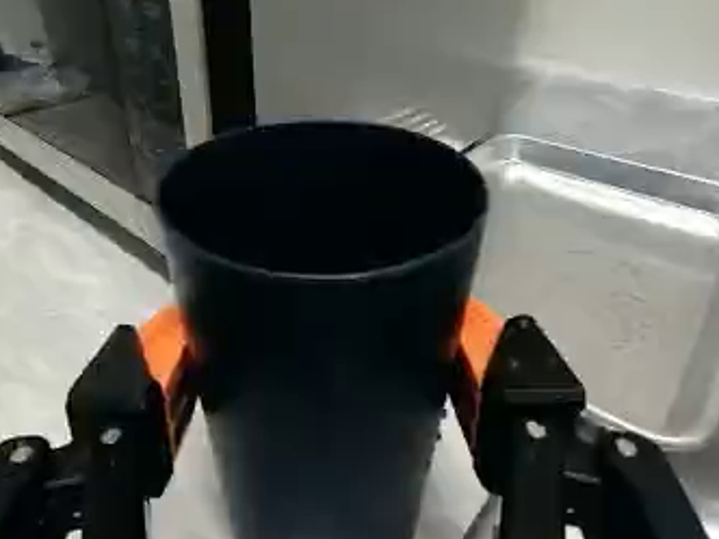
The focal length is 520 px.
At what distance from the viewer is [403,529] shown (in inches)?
6.81

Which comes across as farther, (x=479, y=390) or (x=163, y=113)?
(x=163, y=113)

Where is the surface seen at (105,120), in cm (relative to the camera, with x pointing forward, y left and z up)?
(30.2, 15.9, 9.2)

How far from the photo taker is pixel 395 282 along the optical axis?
0.334ft

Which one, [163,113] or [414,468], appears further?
[163,113]

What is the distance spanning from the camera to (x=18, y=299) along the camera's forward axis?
333 millimetres

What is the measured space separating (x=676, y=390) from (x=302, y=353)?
10.23 inches

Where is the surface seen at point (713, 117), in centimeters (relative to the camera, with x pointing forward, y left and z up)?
(46.4, -31.0, 13.4)

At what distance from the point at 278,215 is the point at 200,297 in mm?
67

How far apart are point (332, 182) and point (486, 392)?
79mm

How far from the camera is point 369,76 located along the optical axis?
31.9cm

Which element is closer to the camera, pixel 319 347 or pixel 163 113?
pixel 319 347

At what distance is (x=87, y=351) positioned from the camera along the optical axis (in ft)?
0.997

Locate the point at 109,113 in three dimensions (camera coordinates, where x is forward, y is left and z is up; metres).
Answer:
(0.295, 0.152, 0.094)

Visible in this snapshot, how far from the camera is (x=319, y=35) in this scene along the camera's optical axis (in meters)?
0.264

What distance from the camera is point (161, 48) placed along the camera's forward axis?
23.3 centimetres

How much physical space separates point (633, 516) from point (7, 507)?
0.422 feet

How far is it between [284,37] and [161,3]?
5.9 cm

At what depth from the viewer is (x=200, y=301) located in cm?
11.0

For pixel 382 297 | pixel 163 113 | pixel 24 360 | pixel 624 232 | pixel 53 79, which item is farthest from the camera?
pixel 624 232

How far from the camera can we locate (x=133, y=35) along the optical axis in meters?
0.243

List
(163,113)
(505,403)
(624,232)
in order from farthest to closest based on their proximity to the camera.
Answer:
(624,232) → (163,113) → (505,403)
